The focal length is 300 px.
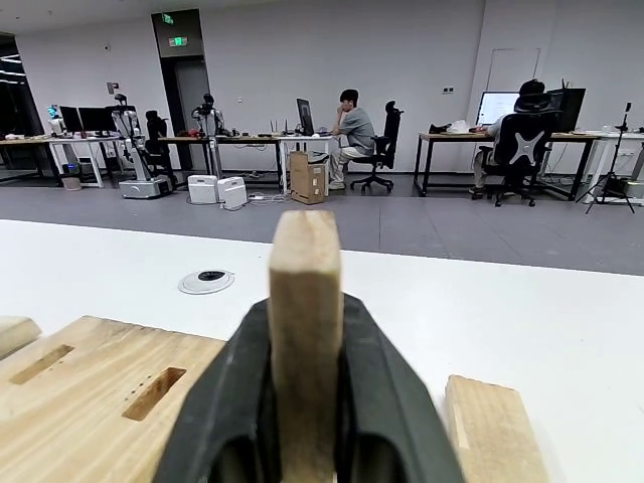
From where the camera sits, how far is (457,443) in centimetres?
12.3

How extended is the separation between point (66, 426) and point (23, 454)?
0.051ft

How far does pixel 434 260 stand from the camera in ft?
1.059

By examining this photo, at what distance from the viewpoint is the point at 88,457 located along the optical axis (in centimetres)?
10.9

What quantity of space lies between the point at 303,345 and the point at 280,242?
2.2cm

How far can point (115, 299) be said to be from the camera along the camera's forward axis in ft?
0.898

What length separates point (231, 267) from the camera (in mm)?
323

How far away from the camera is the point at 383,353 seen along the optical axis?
0.204 feet

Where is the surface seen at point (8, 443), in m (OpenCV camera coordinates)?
(-0.119, 0.069, 0.113)

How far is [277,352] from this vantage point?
0.061 meters

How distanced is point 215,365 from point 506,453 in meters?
0.123

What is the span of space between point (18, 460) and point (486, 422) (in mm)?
183

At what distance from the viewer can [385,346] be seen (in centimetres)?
6.4

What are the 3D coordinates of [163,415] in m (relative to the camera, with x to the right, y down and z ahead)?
(-0.063, 0.061, 0.124)
